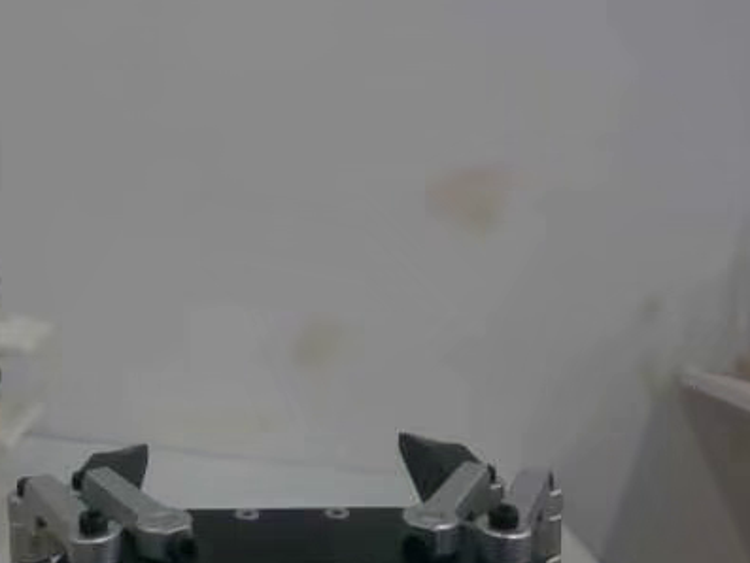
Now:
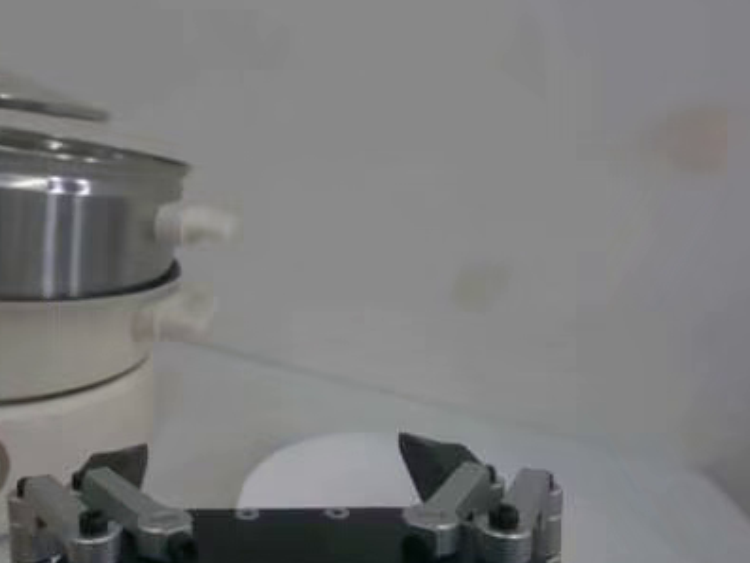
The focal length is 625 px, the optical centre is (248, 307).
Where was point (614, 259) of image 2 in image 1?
[430, 315]
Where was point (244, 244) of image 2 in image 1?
[95, 335]
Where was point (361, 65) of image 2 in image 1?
[185, 160]
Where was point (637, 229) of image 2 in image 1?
[445, 286]
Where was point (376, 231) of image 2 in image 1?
[219, 310]
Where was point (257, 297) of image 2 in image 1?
[114, 385]
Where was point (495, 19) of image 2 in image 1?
[298, 113]
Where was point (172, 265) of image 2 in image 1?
out of view
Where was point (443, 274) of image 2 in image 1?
[284, 344]
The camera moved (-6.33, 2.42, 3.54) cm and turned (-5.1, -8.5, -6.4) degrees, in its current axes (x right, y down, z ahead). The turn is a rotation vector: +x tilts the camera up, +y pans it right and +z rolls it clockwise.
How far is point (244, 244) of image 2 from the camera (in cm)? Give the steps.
Same point in image 1: (95, 335)
Lens distortion: small
Corrected for the turn = (95, 335) rotated by (5.1, 8.5, 6.4) degrees = (191, 268)
Disparity in x = 191 - 244 = -53 px
Pixels from centre = 191 - 248 = -57 px
Depth = (focal length · move right - pixels from centre · move ahead) / disparity = (625 · (-6.33) - (-57) · 3.54) / (-53) = (-3956.25 - (-201.78)) / (-53) = -3754.47 / (-53) = 70.8 cm
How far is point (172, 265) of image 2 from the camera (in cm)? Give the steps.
Same point in image 1: out of view, so can't triangulate
Estimated depth ≈ 42.8 cm
